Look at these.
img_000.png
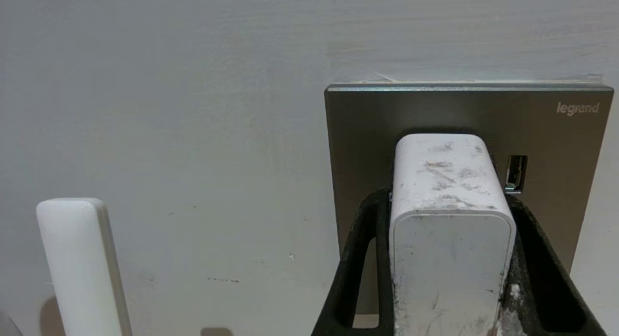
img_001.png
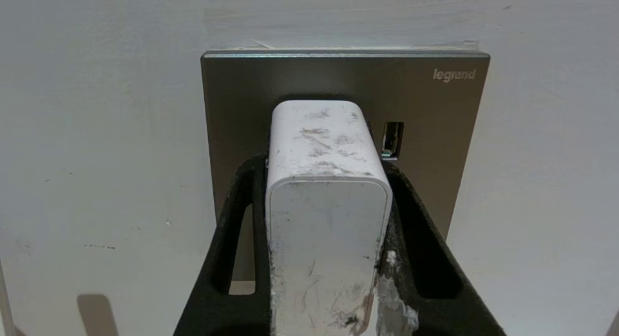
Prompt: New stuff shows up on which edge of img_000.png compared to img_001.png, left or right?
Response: left

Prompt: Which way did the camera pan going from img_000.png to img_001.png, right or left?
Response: right

